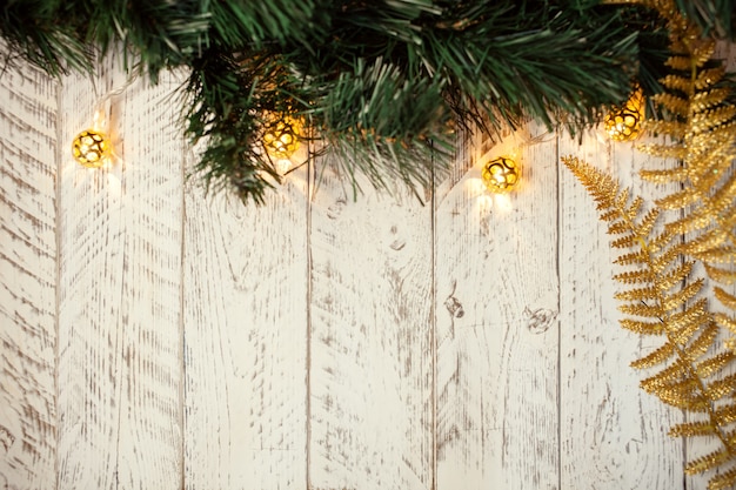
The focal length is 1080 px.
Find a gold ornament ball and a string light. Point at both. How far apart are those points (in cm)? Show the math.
Gold ornament ball: at (627, 119), depth ≈ 75.6 cm
String light: at (95, 135), depth ≈ 78.7 cm
Gap across the image ≈ 38.2 cm
Depth gap = 78.7 − 75.6 = 3.1 cm
Distance = √(gap across the image² + depth gap²) = √(38.2² + 3.1²) = 38.3 cm
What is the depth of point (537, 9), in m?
0.70
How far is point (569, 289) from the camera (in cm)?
78.3
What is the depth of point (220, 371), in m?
0.80
